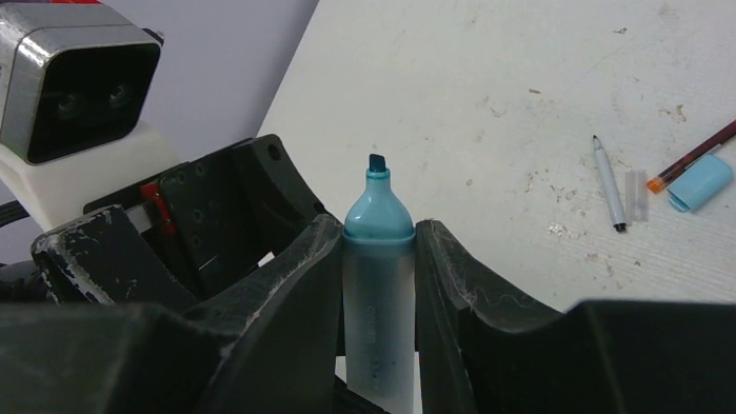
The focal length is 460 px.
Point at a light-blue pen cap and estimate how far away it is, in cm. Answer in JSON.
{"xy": [705, 176], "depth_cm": 33.2}
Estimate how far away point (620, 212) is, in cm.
36.7
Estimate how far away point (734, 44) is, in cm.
36.2
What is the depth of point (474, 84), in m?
0.494
